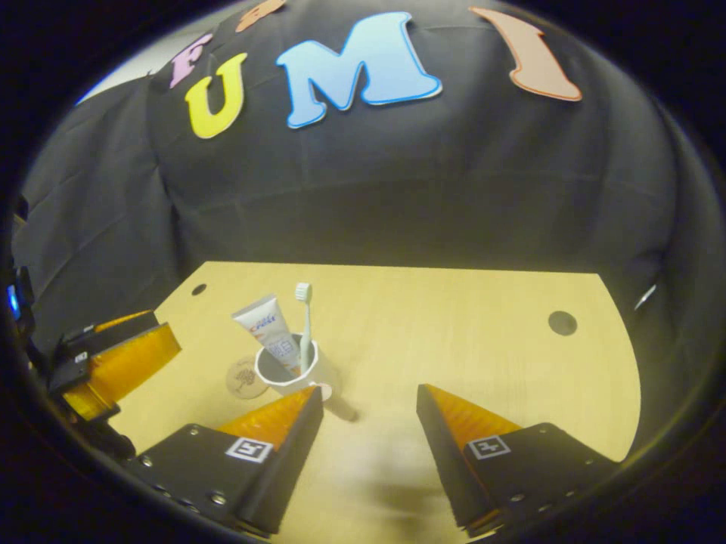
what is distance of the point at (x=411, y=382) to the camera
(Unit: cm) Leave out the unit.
24.4
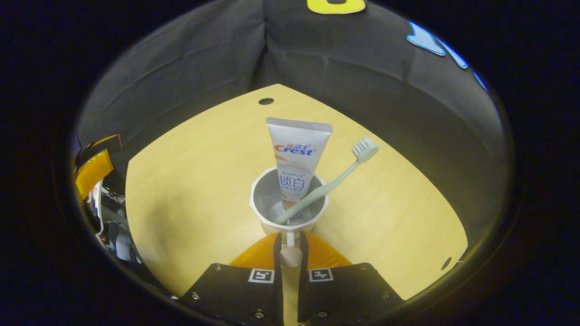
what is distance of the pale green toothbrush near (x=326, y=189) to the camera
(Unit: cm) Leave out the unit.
12.4
